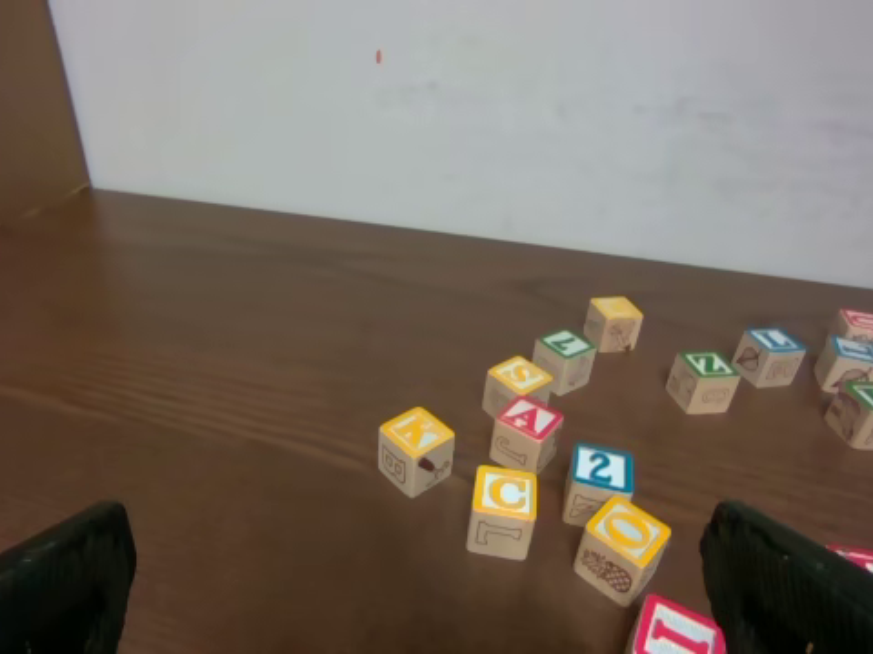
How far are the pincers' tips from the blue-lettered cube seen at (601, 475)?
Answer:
9 in, roughly.
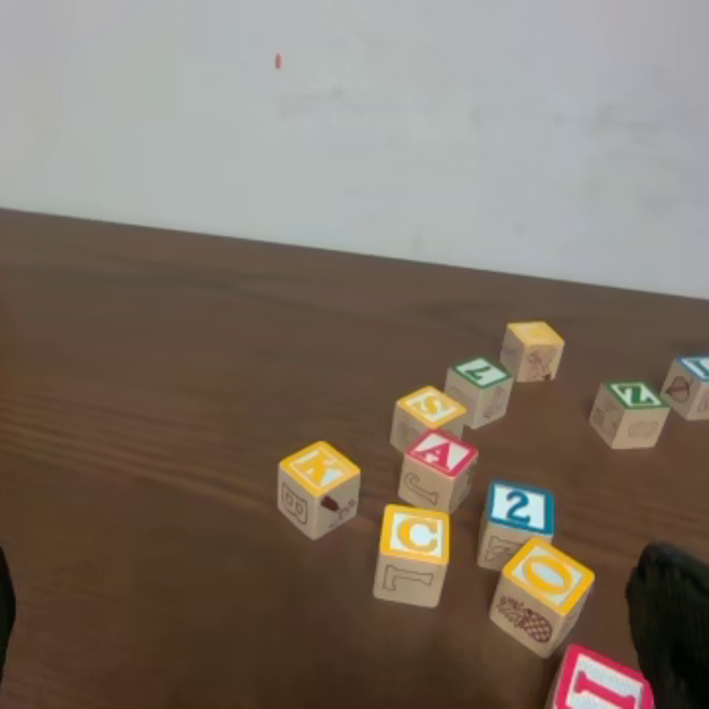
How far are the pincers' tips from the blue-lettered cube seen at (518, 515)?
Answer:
9 in, roughly.
